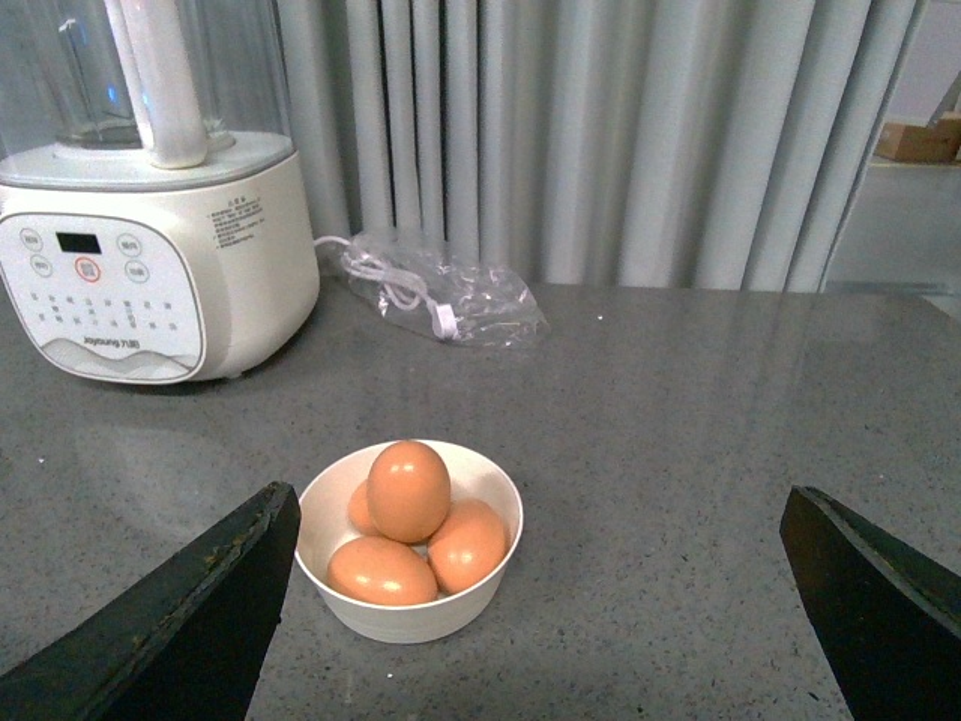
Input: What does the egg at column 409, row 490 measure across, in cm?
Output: 4.4 centimetres.
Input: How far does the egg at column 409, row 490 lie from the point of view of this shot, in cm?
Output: 29.7 centimetres.
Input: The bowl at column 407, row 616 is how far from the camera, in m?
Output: 0.275 metres.
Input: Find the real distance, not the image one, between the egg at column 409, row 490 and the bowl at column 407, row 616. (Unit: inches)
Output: 2.3 inches.
